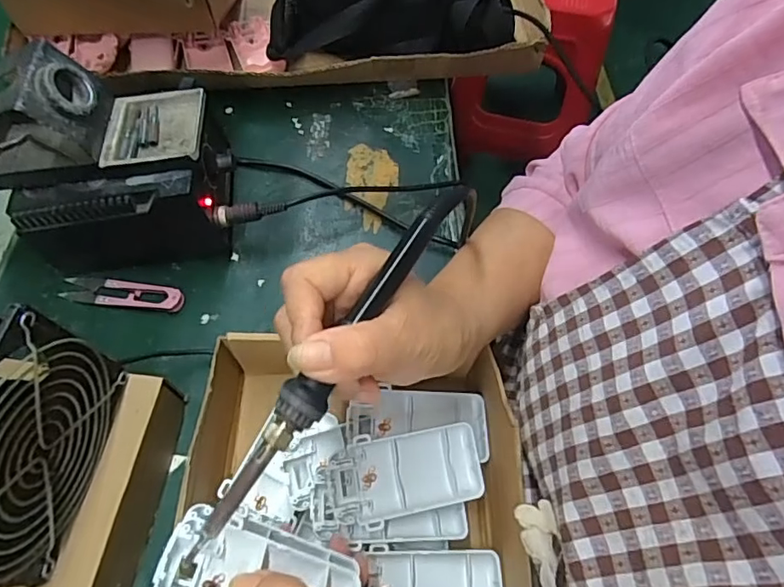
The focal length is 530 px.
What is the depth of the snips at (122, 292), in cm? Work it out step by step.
Opposite edges: (64, 287), (184, 302)
Physical span ~ 9.9 cm
Apparent span = sqrt((184 - 64)**2 + (302 - 287)**2) = 121 px
Depth = focal length * physical span / apparent span = 530 * 9.9 / 121 = 43.4 cm
